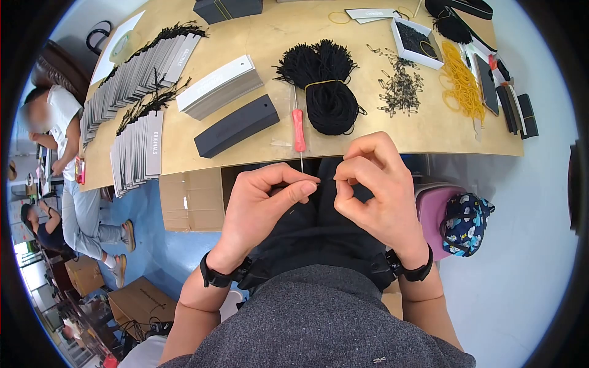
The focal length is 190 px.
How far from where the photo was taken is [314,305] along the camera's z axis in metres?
0.225

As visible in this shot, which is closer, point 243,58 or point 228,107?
point 243,58

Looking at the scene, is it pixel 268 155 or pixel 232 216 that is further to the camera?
pixel 268 155

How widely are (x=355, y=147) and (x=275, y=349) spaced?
231 millimetres

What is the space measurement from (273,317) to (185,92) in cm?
33.5

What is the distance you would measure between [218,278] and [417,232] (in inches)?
10.46

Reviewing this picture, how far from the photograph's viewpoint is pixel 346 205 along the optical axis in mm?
187

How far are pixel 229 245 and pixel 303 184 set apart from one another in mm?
106

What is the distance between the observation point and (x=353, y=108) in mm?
232

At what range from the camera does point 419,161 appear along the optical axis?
888 millimetres

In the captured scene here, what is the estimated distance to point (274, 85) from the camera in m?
0.269

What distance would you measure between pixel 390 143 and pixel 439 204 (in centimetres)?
54.5

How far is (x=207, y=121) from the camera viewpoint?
10.98 inches

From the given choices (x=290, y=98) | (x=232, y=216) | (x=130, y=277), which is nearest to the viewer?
(x=232, y=216)

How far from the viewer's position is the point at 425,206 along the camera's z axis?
52.2 cm

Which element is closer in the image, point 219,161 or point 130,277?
point 219,161

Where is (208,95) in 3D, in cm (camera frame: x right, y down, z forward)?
(-12.8, -13.5, 23.1)

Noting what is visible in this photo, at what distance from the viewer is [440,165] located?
755 millimetres

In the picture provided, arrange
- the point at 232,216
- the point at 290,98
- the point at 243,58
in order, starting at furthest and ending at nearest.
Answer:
the point at 290,98, the point at 243,58, the point at 232,216

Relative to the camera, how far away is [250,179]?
195mm

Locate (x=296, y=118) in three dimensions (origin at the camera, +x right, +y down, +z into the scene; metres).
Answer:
(0.001, -0.103, 0.265)

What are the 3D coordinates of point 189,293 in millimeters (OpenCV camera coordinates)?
(-180, 177, 245)

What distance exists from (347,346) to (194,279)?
0.242 meters
